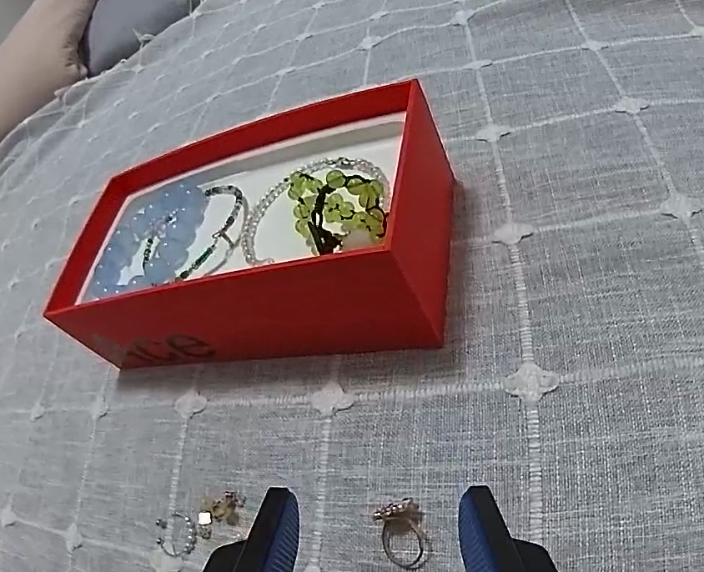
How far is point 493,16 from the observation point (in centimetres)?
31.0

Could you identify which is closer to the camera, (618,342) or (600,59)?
(618,342)

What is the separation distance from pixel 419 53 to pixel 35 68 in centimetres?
72.8

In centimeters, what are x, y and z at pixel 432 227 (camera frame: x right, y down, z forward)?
(3.0, -2.2, 19.0)

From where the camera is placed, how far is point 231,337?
0.670 ft

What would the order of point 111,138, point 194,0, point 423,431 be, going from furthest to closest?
point 194,0 > point 111,138 > point 423,431

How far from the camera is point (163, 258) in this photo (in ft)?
0.74

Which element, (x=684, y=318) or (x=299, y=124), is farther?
(x=299, y=124)

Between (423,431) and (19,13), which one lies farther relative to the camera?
(19,13)

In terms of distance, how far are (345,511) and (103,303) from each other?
5.03 inches

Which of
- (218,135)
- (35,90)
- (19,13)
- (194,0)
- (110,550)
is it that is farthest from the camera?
(19,13)

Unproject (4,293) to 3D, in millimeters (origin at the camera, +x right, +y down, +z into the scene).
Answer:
(-329, -7, 410)

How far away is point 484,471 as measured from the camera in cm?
14.9

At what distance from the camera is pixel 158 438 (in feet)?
0.71

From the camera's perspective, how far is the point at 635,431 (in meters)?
0.14

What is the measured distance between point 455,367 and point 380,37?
0.29m

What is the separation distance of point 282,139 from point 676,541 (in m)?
0.22

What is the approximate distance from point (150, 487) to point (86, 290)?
4.05 inches

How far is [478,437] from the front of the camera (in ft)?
0.51

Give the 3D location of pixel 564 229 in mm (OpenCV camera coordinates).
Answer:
(83, -24, 192)

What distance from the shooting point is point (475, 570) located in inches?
3.62

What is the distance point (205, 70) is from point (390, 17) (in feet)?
0.67

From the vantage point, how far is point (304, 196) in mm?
201
